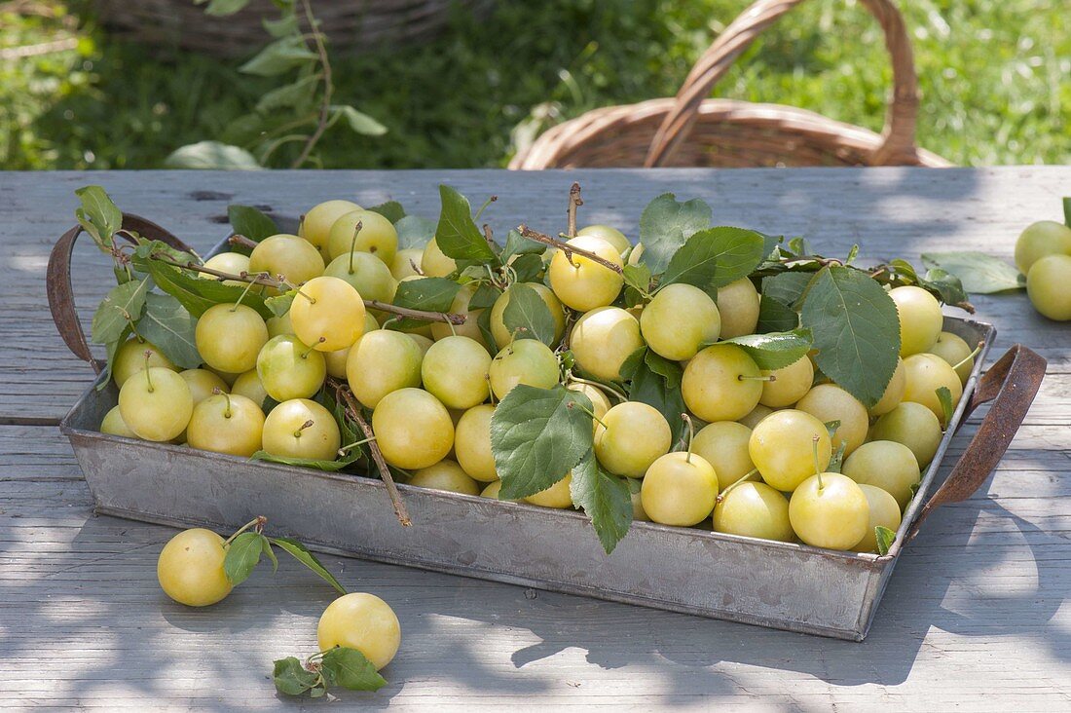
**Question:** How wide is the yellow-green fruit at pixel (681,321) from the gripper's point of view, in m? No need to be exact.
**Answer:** 0.03

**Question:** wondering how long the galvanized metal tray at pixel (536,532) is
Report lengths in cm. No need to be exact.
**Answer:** 36

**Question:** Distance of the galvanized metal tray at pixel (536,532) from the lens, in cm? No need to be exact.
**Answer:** 69

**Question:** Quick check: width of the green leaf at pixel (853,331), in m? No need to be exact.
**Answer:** 0.04

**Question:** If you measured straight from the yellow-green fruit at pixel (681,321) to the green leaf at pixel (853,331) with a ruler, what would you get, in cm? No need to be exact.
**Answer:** 8

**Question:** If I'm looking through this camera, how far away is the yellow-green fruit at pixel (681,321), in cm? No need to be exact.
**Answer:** 70

